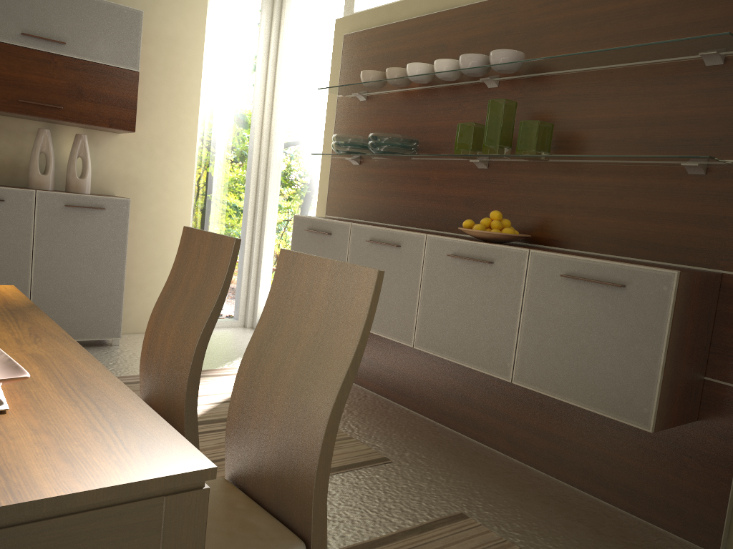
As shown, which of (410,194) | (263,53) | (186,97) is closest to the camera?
(410,194)

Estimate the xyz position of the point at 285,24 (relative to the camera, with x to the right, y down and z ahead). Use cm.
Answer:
(-66, -202, 514)

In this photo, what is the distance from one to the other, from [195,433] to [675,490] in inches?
73.9

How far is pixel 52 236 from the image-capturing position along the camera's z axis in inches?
158

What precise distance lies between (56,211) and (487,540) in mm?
3238

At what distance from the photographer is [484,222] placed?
2920mm

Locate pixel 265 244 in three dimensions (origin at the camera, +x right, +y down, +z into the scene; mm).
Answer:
(-843, -249, 5319)

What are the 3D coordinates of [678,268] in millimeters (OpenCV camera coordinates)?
(1149, -22, 2334)

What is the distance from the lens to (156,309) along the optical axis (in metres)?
1.93

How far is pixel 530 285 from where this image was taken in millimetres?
2605

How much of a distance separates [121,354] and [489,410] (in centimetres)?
244

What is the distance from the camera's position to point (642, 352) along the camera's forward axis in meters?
2.23

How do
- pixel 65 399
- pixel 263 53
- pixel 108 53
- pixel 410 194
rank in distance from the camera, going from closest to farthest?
pixel 65 399, pixel 410 194, pixel 108 53, pixel 263 53

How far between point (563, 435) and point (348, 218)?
6.48 feet

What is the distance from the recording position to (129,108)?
13.7ft

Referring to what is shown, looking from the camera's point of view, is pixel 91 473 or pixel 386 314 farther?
pixel 386 314

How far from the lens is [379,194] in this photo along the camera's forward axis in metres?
3.92

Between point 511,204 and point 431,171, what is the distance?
24.1 inches

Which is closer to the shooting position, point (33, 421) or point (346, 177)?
point (33, 421)

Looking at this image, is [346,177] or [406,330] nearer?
[406,330]

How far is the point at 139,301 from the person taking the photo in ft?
15.6

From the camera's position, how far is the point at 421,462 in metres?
2.92

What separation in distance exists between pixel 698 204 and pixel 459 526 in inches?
59.7
